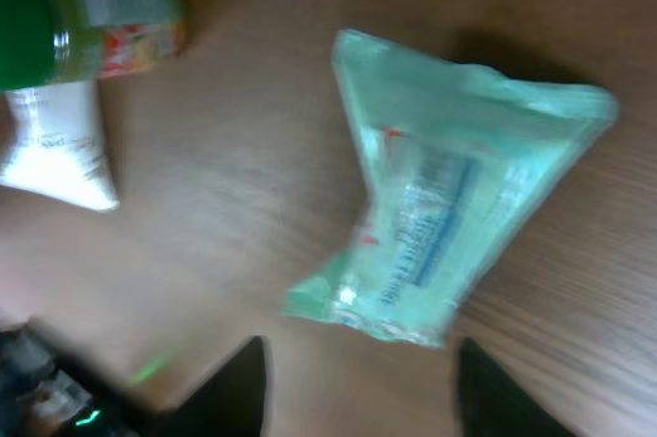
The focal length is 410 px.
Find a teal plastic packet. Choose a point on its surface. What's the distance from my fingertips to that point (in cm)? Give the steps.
Where the fingertips would meet: at (355, 359), depth ≈ 9.5 cm
Teal plastic packet: at (473, 136), depth ≈ 12.1 cm
Forward = object depth - fingertip depth = 12.1 - 9.5 = 2.6 cm
Right of the fingertips ≈ 3.5 cm
Down from the fingertips ≈ -5.6 cm
Distance = √(forward² + right² + down²) = √(2.6² + 3.5² + (-5.6)²) = 7.1 cm
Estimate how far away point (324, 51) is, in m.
0.17
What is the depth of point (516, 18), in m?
0.13
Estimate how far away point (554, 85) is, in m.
0.13
